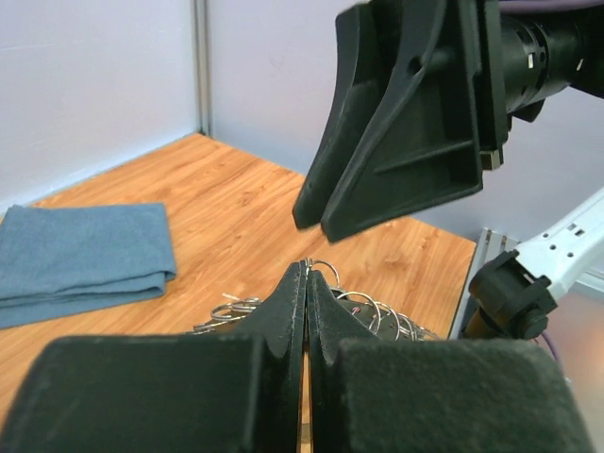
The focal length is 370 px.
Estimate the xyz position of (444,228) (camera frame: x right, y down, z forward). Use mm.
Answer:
(300, -2, 804)

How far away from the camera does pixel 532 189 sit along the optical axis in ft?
2.230

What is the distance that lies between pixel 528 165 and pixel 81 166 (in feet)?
2.788

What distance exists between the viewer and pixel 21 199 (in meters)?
0.636

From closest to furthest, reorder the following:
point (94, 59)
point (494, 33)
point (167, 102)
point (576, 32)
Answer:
point (494, 33)
point (576, 32)
point (94, 59)
point (167, 102)

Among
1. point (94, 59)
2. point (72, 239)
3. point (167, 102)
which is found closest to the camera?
point (72, 239)

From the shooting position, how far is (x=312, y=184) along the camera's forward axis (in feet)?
0.588

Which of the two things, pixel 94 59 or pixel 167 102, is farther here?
pixel 167 102

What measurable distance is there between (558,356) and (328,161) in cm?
51.1

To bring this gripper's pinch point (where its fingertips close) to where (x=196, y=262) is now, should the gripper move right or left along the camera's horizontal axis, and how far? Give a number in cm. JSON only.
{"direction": "left", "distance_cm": 17.3}

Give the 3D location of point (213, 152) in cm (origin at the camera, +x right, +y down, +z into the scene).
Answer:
(-22.1, -18.2, 86.5)

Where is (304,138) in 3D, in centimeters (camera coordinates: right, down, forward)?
(-0.8, -21.2, 85.6)

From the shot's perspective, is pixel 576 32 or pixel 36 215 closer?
pixel 576 32

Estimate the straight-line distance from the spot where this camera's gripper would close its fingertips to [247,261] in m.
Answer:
0.457

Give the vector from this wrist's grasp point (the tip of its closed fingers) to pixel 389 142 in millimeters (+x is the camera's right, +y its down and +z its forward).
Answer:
(36, -56, 9)

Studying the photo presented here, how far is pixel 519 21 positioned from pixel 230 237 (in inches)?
20.83

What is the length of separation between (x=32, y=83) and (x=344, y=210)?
2.216 ft

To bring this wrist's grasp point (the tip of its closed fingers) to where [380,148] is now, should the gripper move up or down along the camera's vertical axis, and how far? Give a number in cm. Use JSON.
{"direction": "up", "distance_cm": 5.3}

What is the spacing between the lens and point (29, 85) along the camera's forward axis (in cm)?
58.8

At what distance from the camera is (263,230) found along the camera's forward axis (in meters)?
0.662

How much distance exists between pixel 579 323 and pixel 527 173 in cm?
27.0

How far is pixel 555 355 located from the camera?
1.660 feet

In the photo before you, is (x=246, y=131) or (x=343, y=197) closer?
(x=343, y=197)

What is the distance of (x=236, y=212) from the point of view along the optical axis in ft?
2.273

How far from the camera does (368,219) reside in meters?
0.162

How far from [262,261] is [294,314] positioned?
0.511 metres

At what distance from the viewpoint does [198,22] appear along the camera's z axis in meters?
0.818
